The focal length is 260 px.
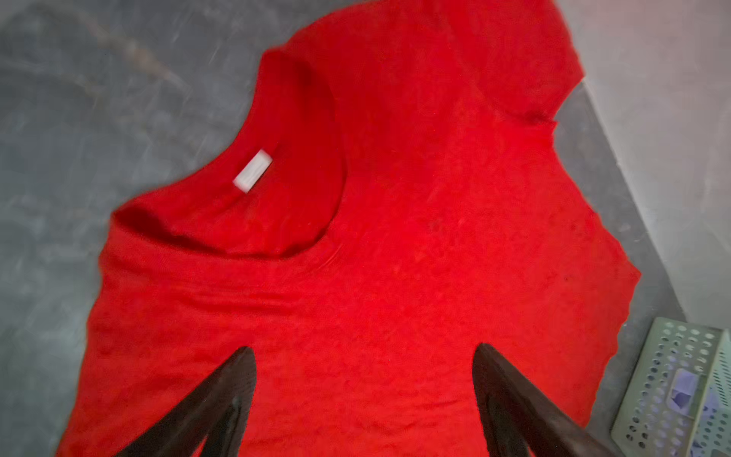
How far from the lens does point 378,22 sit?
22.4 centimetres

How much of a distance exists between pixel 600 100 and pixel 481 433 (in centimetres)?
47.9

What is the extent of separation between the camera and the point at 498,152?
296mm

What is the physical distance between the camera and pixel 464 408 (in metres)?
0.287

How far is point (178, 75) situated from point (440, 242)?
248 mm

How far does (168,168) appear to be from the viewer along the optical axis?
0.551 ft

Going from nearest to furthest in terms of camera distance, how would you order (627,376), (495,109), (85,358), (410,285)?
1. (85,358)
2. (410,285)
3. (495,109)
4. (627,376)

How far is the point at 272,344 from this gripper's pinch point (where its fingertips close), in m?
0.130

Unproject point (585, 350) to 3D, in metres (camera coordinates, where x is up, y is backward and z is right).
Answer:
(-0.190, -0.397, 0.342)

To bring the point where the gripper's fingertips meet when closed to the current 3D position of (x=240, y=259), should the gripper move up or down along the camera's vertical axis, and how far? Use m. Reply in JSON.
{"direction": "up", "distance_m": 0.024}

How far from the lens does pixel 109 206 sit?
156mm

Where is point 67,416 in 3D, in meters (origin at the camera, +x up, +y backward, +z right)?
(-0.108, -0.151, -0.176)

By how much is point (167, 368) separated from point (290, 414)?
96mm

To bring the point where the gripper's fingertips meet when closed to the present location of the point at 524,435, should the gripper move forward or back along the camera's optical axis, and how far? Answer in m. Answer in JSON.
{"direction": "back", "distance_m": 0.031}

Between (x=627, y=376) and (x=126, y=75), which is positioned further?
(x=627, y=376)

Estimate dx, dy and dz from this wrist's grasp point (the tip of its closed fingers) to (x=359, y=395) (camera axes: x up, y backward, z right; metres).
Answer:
(-0.097, -0.135, -0.004)

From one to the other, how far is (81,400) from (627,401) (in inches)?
28.52

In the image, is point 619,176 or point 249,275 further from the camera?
point 619,176

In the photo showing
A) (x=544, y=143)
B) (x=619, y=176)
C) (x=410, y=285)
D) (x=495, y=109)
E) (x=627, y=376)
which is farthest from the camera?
(x=627, y=376)

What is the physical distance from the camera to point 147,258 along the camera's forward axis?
16.1cm

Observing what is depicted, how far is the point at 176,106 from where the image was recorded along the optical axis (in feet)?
0.553

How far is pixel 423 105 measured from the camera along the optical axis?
24.8 cm

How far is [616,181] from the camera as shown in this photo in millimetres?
421

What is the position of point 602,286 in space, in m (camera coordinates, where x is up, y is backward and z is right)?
(-0.101, -0.412, 0.381)

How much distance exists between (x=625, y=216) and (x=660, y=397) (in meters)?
0.286

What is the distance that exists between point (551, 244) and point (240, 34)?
41.0 cm

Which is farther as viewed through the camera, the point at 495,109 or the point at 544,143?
the point at 544,143
